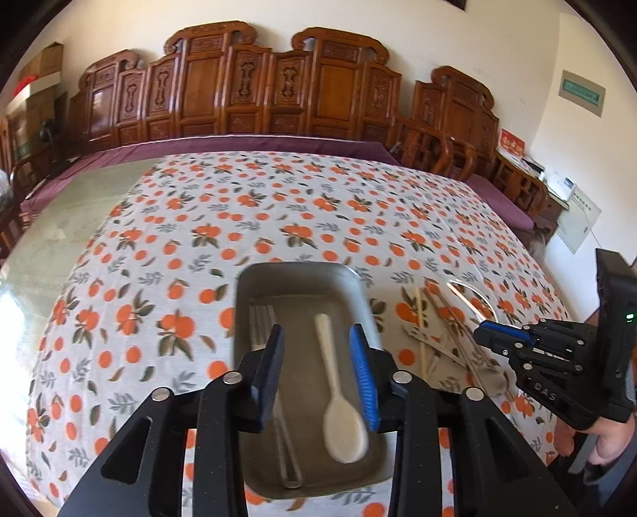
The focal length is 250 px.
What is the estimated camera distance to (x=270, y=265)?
0.242 m

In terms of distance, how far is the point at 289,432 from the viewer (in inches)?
7.03

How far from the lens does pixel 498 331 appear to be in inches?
6.71

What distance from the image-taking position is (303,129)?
3.641 ft

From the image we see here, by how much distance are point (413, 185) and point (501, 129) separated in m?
1.413

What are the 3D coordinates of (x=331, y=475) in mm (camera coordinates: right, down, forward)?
(11, 176, 155)

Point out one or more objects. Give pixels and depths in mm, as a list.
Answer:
- metal fork [261, 318]: 246 mm
- white spoon [339, 410]: 197 mm
- tablecloth [279, 223]: 380 mm
- grey metal tray [303, 275]: 259 mm

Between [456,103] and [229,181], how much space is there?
4.777 ft

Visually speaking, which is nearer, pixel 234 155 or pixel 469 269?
pixel 469 269

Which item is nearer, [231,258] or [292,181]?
[231,258]

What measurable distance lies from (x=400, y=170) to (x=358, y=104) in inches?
27.82

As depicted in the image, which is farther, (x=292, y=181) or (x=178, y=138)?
(x=178, y=138)

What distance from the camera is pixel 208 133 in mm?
1043

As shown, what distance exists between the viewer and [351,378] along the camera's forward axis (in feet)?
0.731

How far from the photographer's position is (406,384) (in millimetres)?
71

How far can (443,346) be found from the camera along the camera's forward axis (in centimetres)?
26.2

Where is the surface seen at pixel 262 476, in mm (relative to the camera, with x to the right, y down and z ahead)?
(-46, 172, 147)

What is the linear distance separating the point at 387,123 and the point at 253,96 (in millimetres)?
728
